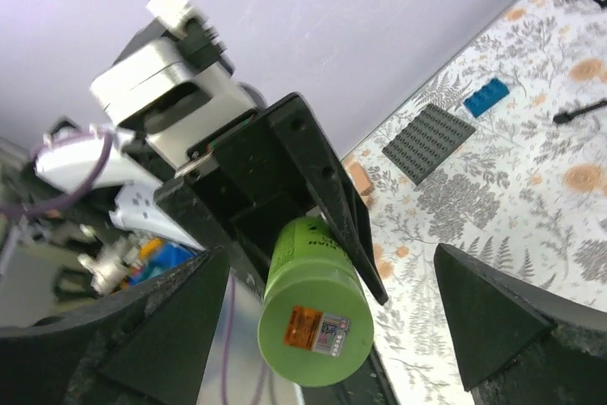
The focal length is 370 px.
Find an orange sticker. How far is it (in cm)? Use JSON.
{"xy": [306, 318], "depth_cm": 15.2}
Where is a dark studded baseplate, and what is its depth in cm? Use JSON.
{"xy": [435, 134], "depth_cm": 62.8}
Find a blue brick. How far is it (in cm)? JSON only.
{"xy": [489, 94], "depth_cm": 57.7}
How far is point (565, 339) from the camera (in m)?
0.065
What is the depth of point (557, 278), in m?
0.393
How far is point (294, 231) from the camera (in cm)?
22.1
